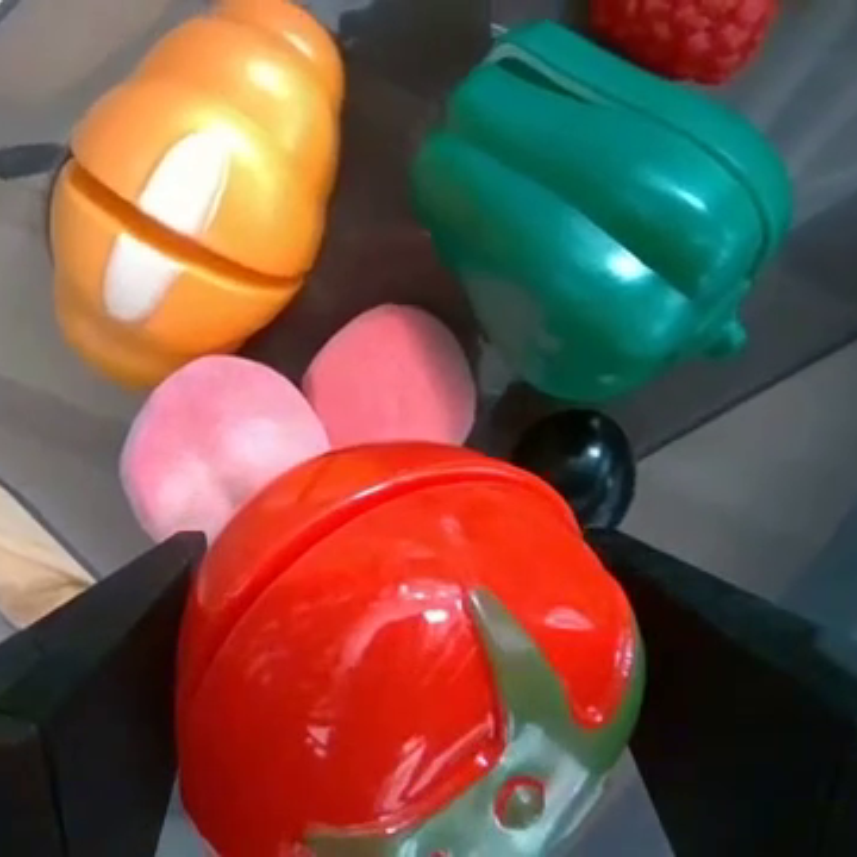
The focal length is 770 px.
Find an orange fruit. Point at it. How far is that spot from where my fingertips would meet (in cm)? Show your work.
Where the fingertips would meet: pixel (405, 561), depth ≈ 10.9 cm
Orange fruit: pixel (194, 189), depth ≈ 11.4 cm
Forward = object depth − fingertip depth = 11.4 − 10.9 = 0.5 cm
Right of the fingertips ≈ -3.1 cm
Down from the fingertips ≈ -5.4 cm
Total distance = √(forward² + right² + down²) = √(0.5² + (-3.1)² + (-5.4)²) = 6.2 cm
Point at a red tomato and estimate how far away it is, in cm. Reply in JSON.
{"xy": [401, 632], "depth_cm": 7.4}
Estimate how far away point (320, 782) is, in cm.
7.3
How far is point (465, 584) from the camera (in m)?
0.075
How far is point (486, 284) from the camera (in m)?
0.118
